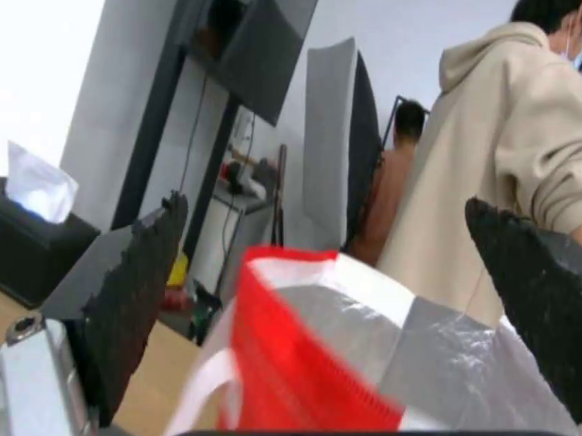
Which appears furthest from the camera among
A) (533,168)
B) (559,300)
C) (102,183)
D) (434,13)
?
(434,13)

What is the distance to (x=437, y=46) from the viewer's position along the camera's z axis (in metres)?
2.391

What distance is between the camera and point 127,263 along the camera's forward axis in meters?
0.087

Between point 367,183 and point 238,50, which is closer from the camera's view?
point 238,50

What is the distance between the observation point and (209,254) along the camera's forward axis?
1.675 m

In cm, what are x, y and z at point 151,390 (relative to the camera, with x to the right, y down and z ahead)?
(-20.8, 19.3, 51.8)

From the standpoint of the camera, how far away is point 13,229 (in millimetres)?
522

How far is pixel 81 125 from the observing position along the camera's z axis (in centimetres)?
74.1

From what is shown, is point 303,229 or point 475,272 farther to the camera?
point 303,229

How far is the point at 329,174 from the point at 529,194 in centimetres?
100.5

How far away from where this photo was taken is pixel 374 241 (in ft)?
6.175

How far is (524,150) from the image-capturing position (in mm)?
626

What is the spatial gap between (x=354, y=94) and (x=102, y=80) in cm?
93.0

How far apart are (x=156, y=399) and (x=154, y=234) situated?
1.587ft

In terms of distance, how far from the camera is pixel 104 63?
2.410 ft

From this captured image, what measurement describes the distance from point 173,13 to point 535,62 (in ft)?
2.553

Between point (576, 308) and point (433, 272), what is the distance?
26.91 inches

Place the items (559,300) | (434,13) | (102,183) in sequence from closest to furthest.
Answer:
(559,300)
(102,183)
(434,13)

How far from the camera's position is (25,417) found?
0.057m

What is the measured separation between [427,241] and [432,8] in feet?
7.070

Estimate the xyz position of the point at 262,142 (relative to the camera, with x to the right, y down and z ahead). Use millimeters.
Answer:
(-225, -441, 2651)

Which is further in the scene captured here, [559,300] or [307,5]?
[307,5]

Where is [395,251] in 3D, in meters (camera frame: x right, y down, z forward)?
(0.234, 0.055, 0.764)
